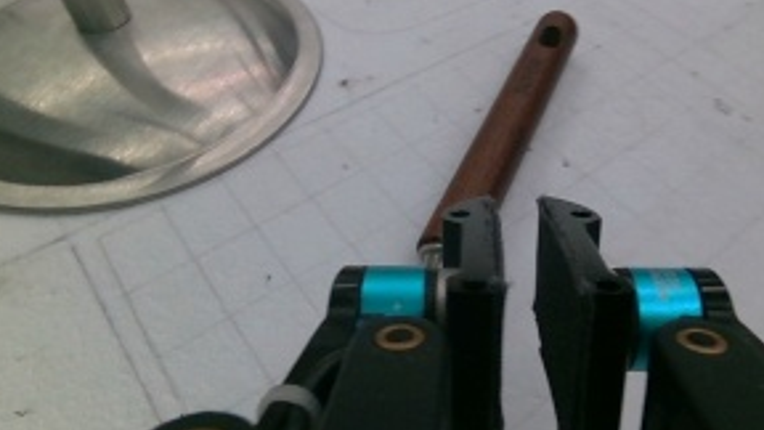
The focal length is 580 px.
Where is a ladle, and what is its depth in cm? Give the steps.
Location: (508, 120)
Edges: (483, 124), (525, 147)
Size in pixels = √((525 − 483)² + (147 − 124)²) = 48 px
Physical size ≈ 1.6 cm
Depth = focal length × physical size ÷ size in pixels = 580 × 1.6 ÷ 48 = 19.3 cm
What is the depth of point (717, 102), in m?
0.224
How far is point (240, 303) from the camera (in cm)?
15.5
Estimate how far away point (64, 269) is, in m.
0.158
